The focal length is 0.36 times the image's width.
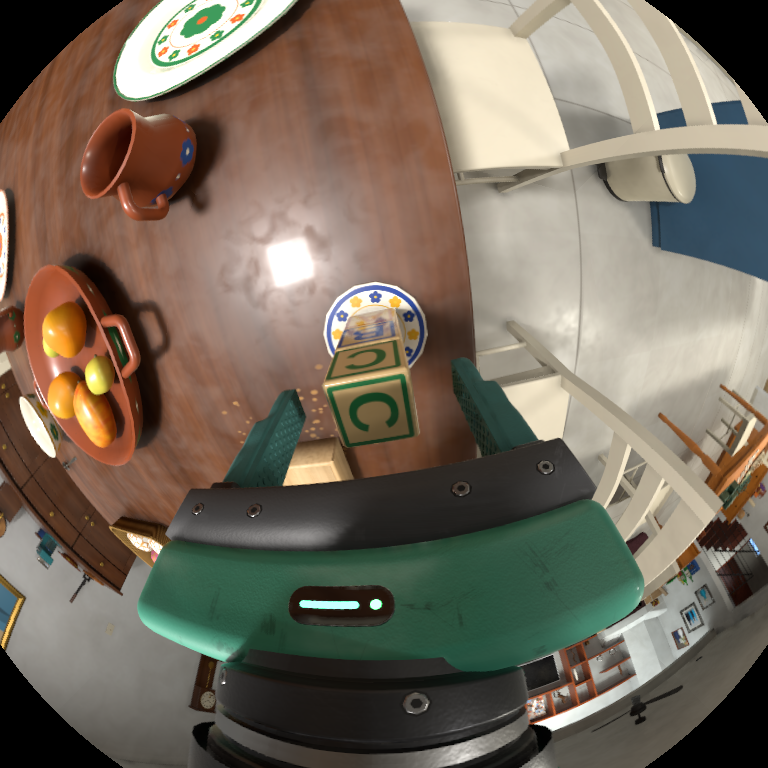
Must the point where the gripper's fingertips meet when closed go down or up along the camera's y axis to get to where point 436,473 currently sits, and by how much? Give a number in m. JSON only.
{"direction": "down", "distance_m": 0.018}

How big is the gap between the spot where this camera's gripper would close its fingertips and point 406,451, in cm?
17.2

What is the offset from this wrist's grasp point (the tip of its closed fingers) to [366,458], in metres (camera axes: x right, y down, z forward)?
(-0.015, 0.081, 0.157)

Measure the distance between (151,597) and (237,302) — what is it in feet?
0.784

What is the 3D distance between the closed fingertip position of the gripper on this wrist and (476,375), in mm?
56

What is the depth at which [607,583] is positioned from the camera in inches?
1.07

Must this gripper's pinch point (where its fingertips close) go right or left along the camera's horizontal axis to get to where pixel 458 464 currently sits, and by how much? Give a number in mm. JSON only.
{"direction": "right", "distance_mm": 23}

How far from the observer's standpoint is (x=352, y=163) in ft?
0.565

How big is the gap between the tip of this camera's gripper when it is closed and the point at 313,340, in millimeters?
116

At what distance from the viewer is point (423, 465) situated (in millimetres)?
317

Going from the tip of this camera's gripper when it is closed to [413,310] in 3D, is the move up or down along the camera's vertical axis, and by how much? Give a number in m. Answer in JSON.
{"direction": "up", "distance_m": 0.064}

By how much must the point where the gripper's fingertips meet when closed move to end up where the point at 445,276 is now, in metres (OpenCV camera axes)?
(0.057, -0.093, 0.066)

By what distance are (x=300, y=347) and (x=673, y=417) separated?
2.555 metres

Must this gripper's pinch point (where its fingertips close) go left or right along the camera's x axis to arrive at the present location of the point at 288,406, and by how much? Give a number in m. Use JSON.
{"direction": "left", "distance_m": 0.044}

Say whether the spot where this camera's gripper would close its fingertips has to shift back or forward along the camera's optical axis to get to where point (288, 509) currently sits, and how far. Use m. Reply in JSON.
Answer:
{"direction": "back", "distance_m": 0.093}

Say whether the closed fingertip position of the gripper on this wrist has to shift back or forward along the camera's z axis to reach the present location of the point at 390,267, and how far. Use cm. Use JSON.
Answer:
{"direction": "forward", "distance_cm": 6.2}

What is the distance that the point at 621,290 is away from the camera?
91.8 centimetres

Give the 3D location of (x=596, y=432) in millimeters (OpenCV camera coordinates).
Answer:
(1257, 287, 1305)

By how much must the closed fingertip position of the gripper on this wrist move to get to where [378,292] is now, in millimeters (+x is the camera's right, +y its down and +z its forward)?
(1, -77, 66)

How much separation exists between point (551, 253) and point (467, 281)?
0.967m
